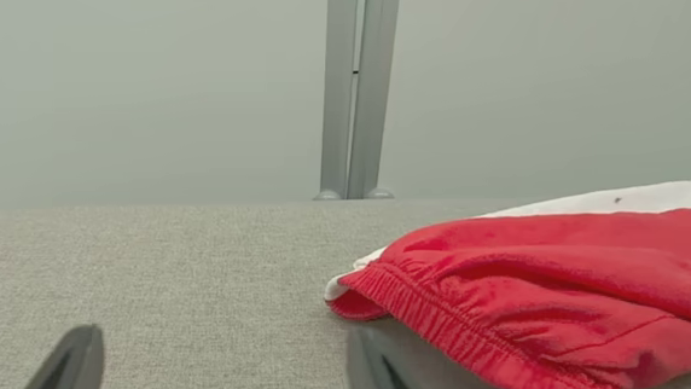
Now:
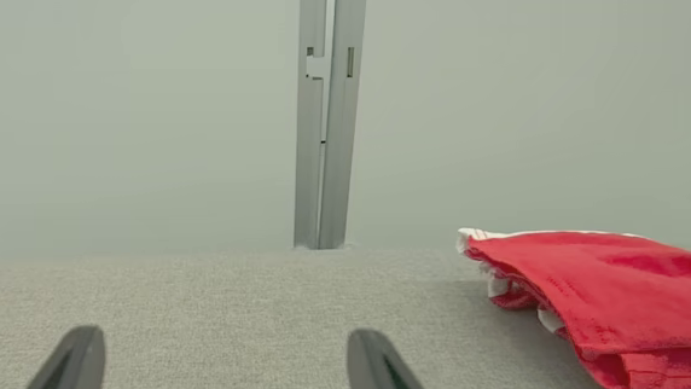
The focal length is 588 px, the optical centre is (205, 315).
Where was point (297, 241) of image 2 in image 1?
[324, 184]
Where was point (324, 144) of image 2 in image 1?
[357, 73]
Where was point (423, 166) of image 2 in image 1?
[470, 98]
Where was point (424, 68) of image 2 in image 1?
out of view
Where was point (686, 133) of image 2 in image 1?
out of view
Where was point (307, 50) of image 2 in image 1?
out of view
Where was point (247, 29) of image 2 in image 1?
out of view
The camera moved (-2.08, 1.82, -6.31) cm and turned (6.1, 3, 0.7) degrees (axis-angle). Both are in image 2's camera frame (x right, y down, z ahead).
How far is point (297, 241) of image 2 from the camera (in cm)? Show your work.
In image 1: (324, 184)
Lens distortion: small
Without the rotation = (324, 184) rotated by (-6.1, -3, -0.7) degrees = (289, 248)
Disparity in x = 289 - 297 = -8 px, too small to triangulate
Depth: about 84.5 cm
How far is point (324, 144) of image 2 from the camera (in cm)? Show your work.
In image 1: (357, 73)
Lens distortion: small
Without the rotation = (357, 73) rotated by (-6.1, -3, -0.7) degrees = (317, 144)
Disparity in x = 317 - 324 = -7 px, too small to triangulate
Depth: about 77.9 cm
